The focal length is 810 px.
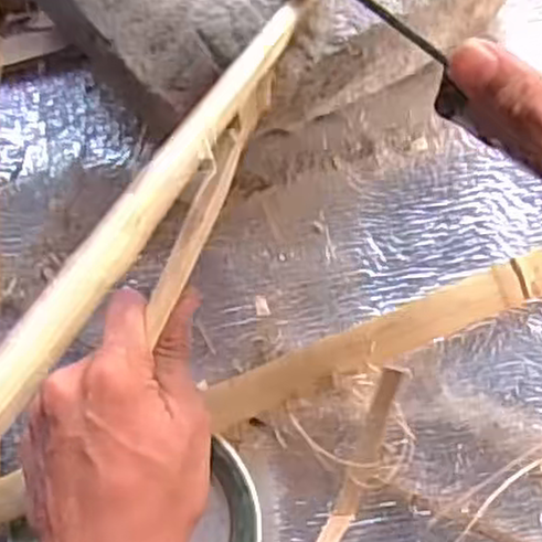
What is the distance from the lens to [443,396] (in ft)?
1.36

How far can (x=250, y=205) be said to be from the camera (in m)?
0.44

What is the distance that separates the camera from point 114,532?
33.4 cm

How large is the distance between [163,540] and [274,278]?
0.15 meters

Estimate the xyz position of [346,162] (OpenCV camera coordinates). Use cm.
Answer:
(4.1, -5.7, 43.5)

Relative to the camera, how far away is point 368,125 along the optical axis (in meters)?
0.43

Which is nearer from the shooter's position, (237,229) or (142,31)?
(142,31)

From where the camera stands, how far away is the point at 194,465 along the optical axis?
0.36 meters

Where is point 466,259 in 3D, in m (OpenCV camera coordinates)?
(0.104, -0.006, 0.421)

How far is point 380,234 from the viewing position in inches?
16.93

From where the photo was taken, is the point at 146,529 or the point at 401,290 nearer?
the point at 146,529

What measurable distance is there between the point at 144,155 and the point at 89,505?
0.20 m

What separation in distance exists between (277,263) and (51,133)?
15.2 cm

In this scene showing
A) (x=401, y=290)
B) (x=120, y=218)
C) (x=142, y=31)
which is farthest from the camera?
(x=401, y=290)

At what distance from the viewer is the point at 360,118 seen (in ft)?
1.43

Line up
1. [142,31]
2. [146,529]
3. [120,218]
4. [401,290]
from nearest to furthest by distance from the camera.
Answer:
[120,218]
[146,529]
[142,31]
[401,290]

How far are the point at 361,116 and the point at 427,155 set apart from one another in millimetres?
41

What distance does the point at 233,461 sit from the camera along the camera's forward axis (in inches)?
16.58

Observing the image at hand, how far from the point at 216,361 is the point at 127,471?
0.11 meters

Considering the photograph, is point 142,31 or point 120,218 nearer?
point 120,218

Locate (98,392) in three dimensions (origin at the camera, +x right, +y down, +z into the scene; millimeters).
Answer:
(-71, 52, 343)

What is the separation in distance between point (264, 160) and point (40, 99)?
139 millimetres

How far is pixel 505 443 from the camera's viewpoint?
0.40 m
